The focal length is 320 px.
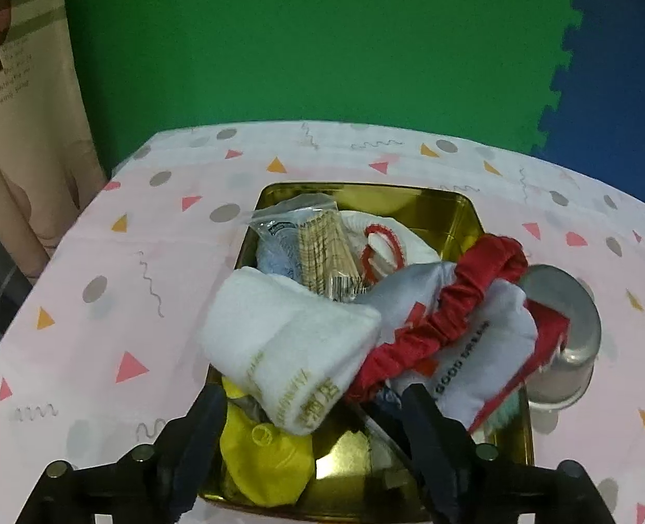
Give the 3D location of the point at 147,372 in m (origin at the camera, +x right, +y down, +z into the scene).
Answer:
(-0.128, 0.077, 0.198)

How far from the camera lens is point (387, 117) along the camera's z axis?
0.431 m

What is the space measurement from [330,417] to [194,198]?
10.62 inches

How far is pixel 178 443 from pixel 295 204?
7.43 inches

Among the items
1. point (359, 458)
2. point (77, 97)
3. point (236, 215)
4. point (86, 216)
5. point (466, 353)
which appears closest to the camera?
point (466, 353)

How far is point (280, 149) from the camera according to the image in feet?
1.293

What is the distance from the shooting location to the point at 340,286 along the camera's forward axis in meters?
0.182

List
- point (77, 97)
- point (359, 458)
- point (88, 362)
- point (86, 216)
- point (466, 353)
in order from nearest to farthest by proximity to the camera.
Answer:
point (466, 353) < point (359, 458) < point (88, 362) < point (86, 216) < point (77, 97)

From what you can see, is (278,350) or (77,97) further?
(77,97)

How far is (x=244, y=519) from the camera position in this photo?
0.454 ft

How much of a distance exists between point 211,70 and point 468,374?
50.5 centimetres

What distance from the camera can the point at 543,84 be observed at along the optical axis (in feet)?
1.090

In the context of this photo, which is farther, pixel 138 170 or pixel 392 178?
pixel 138 170

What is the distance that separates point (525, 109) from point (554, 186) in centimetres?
12.4

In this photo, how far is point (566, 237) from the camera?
293 mm

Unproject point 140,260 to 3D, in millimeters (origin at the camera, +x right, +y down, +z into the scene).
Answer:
(-174, -6, 273)

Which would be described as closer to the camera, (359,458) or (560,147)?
(359,458)

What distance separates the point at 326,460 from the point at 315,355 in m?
0.091

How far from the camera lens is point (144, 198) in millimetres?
343

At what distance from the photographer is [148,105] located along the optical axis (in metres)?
0.455

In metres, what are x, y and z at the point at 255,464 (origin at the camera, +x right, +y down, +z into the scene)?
(-0.032, 0.096, 0.128)

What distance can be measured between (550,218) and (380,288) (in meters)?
0.300

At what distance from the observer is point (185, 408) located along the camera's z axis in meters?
0.183
